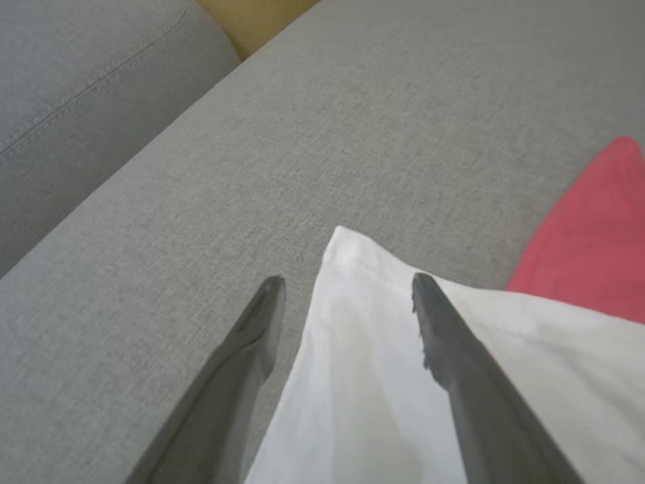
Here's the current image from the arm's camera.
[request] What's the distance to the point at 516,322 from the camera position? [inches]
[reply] about 4.8 inches
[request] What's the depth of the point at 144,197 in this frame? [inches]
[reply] about 7.2 inches
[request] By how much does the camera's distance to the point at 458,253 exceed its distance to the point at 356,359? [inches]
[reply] about 0.9 inches
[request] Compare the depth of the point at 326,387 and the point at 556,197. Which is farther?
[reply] the point at 556,197
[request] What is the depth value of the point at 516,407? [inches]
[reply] about 2.3 inches
